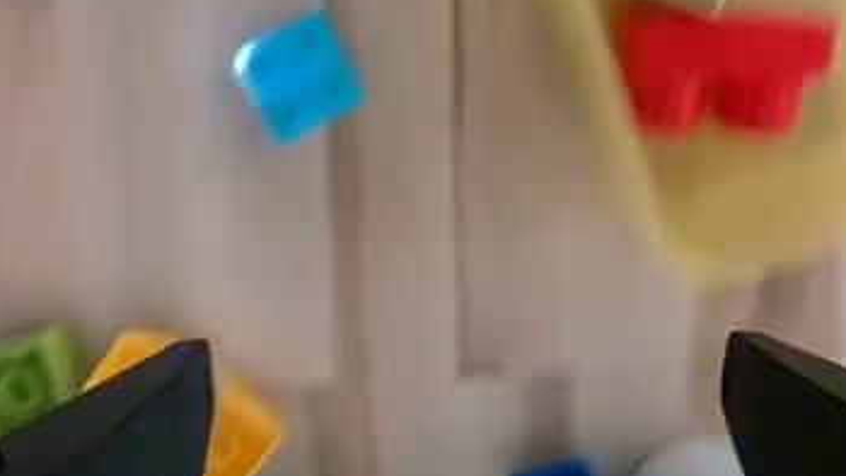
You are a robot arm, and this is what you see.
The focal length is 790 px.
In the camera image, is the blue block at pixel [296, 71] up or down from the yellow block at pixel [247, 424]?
up
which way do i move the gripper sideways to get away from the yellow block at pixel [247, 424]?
right
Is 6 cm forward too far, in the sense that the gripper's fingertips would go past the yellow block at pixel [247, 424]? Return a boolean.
False
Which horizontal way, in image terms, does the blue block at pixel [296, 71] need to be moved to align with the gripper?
right
